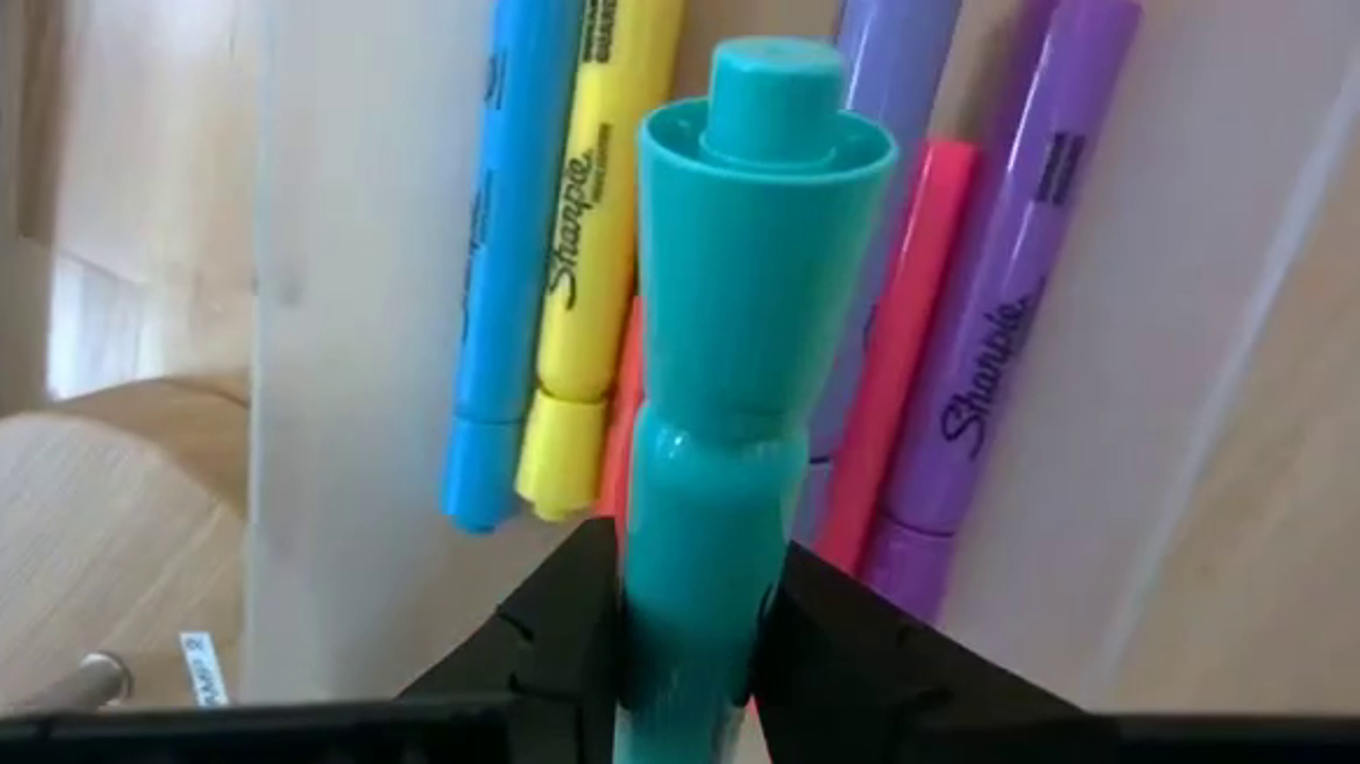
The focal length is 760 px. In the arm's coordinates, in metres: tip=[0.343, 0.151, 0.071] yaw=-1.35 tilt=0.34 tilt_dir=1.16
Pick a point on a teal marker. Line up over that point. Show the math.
Teal marker: pixel (737, 348)
Going straight down, the gripper lands at: (691, 555)
Offset right in the picture ≈ 0.011 m
Offset up in the picture ≈ 0.032 m
Picture right, in the arm's axes = (cos(yaw), sin(yaw)) = (cos(-1.35), sin(-1.35)) = (0.219, -0.976)
Picture up, in the arm's axes = (-sin(yaw), cos(yaw)) = (0.976, 0.219)
Move = offset right × picture right + offset up × picture up = 0.011 × (0.219, -0.976) + 0.032 × (0.976, 0.219) = (0.034, -0.004) m
Target = tip + move = (0.343, 0.151) + (0.034, -0.004) = (0.377, 0.147) m
Distance to move = √(0.034² + (-0.004)²) = 0.034 m
Lined up already (within 0.02 m)? 0.034 ≥ 0.02, so no
